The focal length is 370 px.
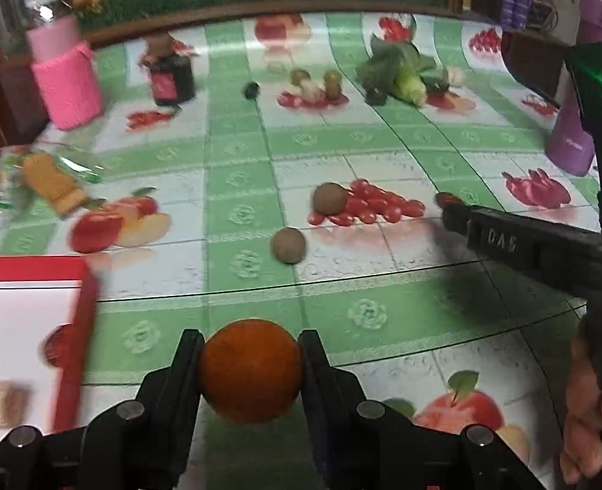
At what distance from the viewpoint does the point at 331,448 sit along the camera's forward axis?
70 mm

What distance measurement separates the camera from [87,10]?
92.1 cm

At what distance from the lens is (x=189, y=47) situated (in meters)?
0.51

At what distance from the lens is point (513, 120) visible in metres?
0.42

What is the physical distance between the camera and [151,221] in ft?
0.88

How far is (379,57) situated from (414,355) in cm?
38.3

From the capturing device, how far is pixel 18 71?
0.93 metres

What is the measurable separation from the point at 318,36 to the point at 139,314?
0.51 metres

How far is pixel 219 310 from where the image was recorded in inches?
8.48

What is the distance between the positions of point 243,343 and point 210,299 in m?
0.13

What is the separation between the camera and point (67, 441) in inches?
2.45

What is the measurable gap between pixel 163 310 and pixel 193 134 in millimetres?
222

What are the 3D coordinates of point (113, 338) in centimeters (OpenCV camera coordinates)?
(-11.1, 5.7, 19.7)

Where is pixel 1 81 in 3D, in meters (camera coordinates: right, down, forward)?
(-1.072, -0.614, 0.923)

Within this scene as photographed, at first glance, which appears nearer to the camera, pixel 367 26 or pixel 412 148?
pixel 412 148

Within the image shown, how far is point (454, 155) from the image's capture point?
346mm

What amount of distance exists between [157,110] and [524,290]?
43.4cm

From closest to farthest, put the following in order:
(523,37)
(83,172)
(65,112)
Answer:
(83,172), (65,112), (523,37)

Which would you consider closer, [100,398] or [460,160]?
[100,398]

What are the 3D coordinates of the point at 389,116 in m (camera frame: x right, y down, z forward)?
(0.105, -0.147, 0.403)

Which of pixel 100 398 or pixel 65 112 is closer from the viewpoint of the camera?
pixel 100 398

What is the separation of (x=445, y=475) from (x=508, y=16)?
1659 millimetres

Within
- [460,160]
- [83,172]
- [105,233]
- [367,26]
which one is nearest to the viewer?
[105,233]
